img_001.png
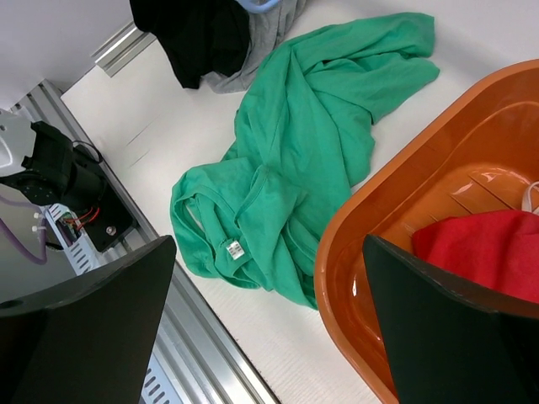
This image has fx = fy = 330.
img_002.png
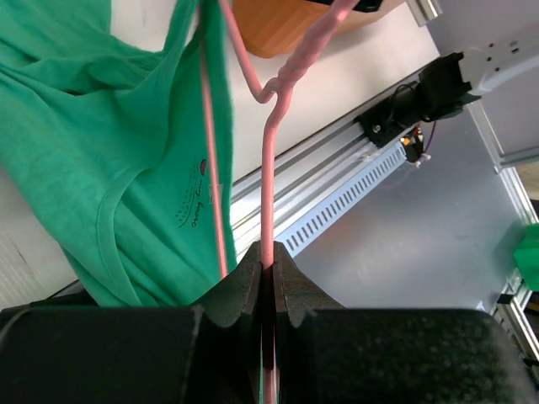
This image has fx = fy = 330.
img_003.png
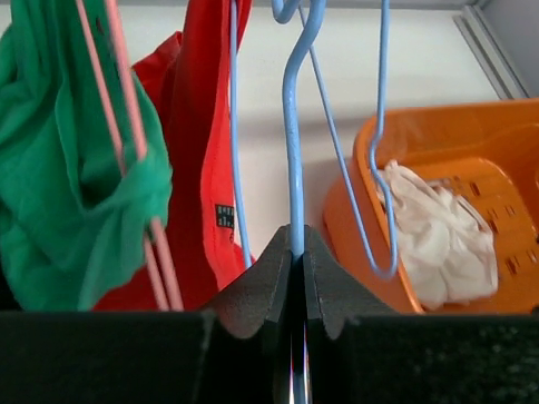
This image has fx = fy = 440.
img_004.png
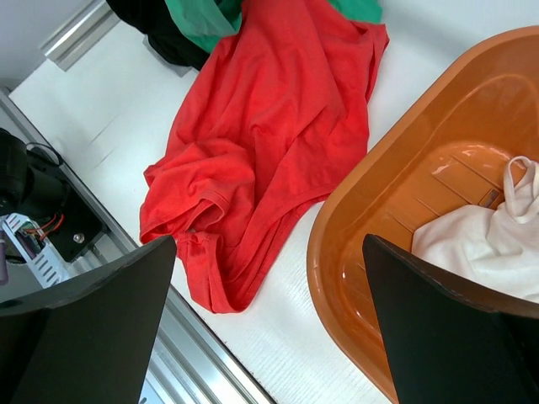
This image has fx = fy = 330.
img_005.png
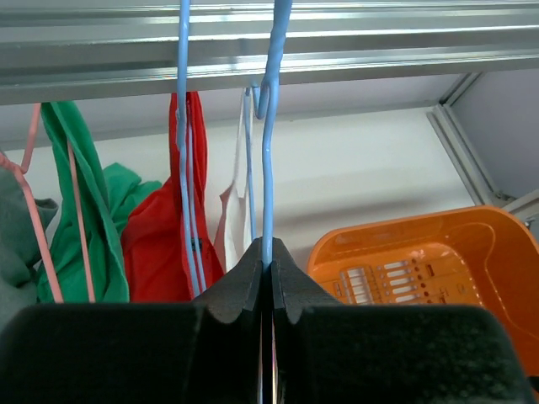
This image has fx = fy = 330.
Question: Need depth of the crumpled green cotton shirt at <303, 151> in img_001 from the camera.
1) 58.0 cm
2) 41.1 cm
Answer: 2

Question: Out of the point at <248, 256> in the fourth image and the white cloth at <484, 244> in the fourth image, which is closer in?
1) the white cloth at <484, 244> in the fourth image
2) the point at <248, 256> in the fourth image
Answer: 1

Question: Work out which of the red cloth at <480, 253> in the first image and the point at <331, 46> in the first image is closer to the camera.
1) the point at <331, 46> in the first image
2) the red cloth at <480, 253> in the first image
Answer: 2

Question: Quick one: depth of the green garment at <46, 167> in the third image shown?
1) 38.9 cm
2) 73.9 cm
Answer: 1

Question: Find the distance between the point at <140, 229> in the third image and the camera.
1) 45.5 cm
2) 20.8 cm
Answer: 2

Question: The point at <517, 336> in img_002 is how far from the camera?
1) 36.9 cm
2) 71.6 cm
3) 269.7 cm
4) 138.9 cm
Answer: 2

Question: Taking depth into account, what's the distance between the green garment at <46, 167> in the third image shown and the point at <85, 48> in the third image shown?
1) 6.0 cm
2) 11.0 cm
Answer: 2

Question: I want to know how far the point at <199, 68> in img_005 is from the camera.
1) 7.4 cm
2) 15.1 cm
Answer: 2

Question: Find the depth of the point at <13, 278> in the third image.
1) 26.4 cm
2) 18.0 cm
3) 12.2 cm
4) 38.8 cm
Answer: 4

